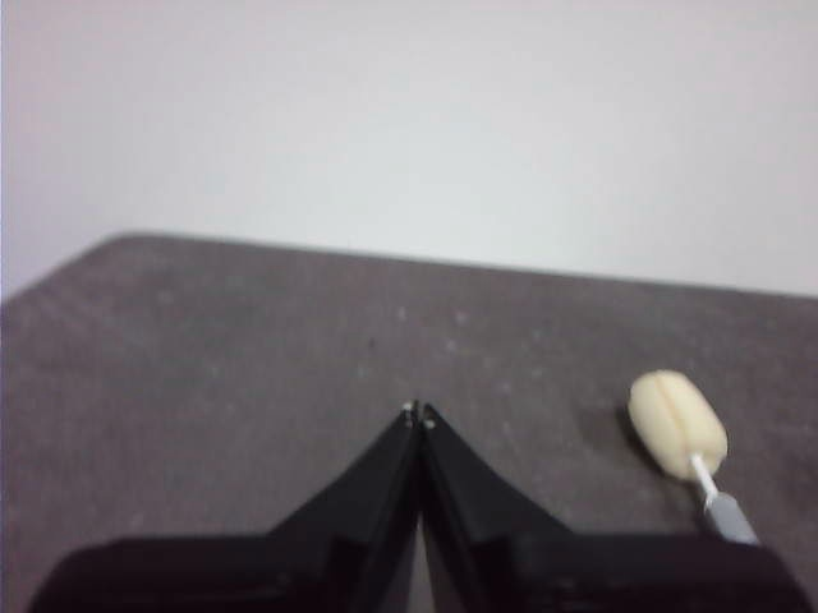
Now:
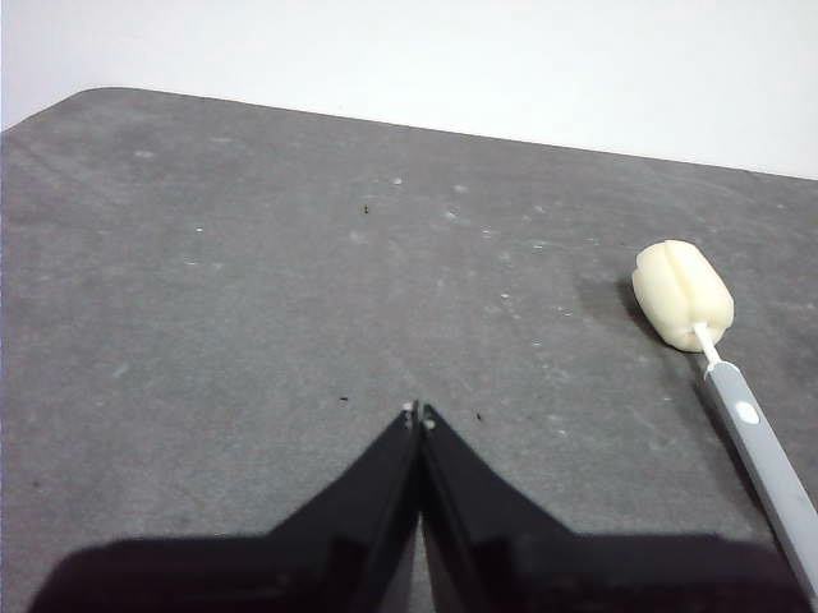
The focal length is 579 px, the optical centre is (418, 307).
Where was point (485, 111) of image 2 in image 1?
[481, 243]
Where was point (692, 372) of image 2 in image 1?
[692, 504]
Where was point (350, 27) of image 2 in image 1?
[357, 176]
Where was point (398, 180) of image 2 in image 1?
[402, 313]
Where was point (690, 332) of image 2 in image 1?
[687, 464]
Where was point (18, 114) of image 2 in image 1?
[49, 258]
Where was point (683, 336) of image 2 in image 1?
[681, 467]
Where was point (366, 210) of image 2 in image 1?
[372, 344]
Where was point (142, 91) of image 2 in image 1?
[166, 235]
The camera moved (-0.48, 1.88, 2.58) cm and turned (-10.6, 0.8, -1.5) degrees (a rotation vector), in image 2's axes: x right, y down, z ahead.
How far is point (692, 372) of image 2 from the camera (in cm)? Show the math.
Same point in image 1: (692, 504)
Lens distortion: small
Without the rotation = (692, 504) rotated by (10.6, -0.8, 1.5) degrees = (667, 396)
Parallax in x = 667 - 692 = -25 px
Pixels from centre = 667 - 418 = 249 px
Depth = (focal length * move right - pixels from centre * move ahead) / parallax = (579 * (-0.48) - 249 * 2.58) / (-25) = (-277.92 - 642.42) / (-25) = -920.34 / (-25) = 36.8 cm
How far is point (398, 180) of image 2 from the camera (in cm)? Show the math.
Same point in image 1: (402, 313)
Lens distortion: small
Without the rotation = (402, 313) rotated by (10.6, -0.8, 1.5) degrees = (395, 204)
Parallax in y = 204 - 180 = 24 px
Pixels from centre = 204 - 307 = -103 px
Depth = (focal length * move down - pixels from centre * move ahead) / parallax = (579 * 1.88 - (-103) * 2.58) / 24 = (1088.52 - (-265.74)) / 24 = 1354.26 / 24 = 56.4 cm
